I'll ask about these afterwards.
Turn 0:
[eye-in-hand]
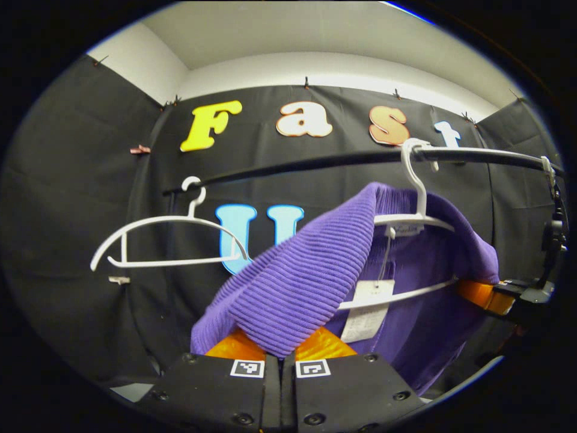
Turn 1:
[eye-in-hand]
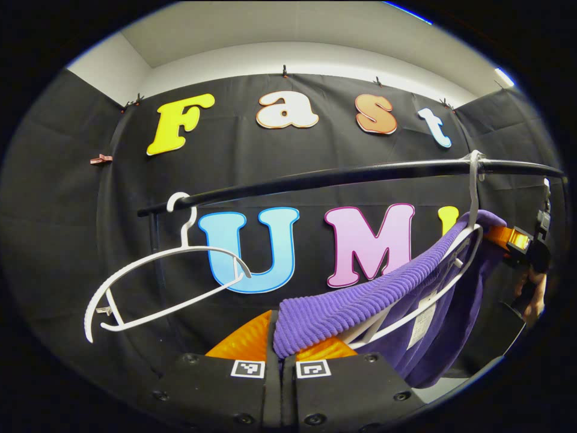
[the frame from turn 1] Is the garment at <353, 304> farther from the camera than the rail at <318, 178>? No.
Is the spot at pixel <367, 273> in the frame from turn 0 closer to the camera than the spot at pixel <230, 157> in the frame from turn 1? Yes.
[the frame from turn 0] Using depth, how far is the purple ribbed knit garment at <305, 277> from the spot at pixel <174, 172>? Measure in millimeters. 915
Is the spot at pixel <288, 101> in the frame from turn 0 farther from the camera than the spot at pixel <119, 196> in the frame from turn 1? Yes.
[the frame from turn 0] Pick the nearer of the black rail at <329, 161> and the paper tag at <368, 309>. paper tag
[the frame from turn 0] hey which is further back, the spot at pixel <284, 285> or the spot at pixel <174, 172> spot at pixel <174, 172>
